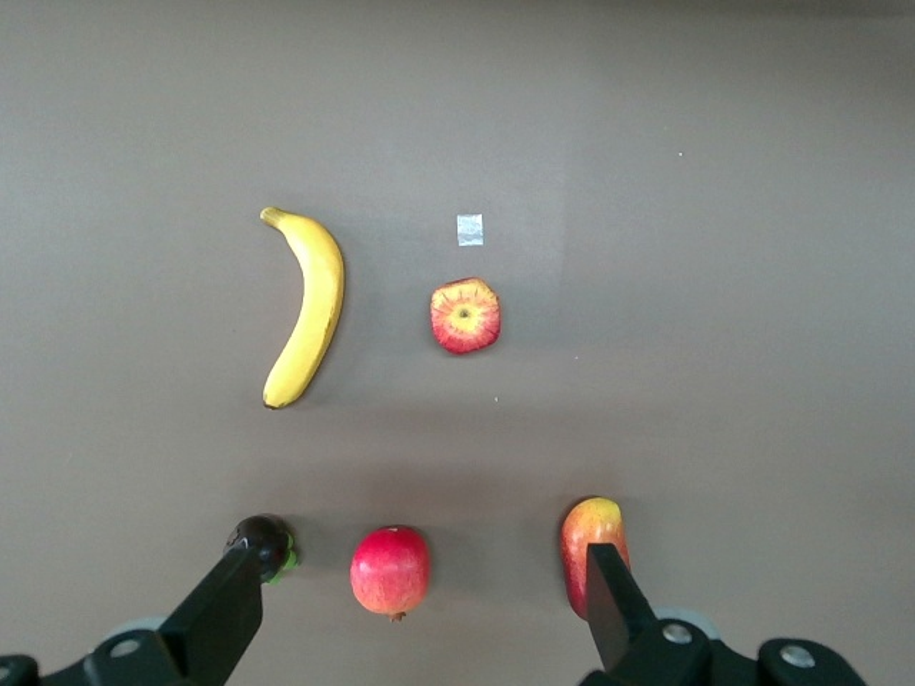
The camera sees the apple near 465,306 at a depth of 49 cm.
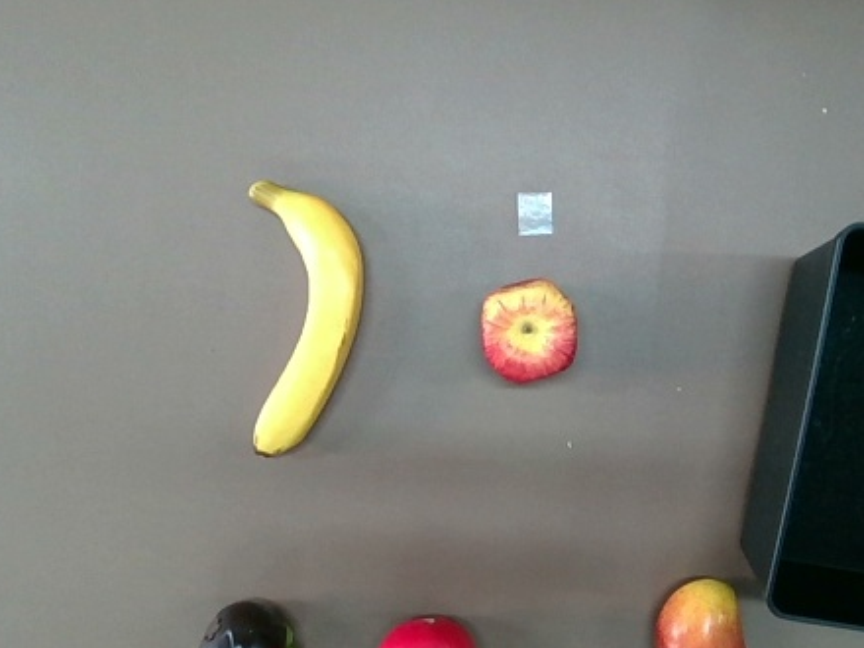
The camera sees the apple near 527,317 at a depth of 49 cm.
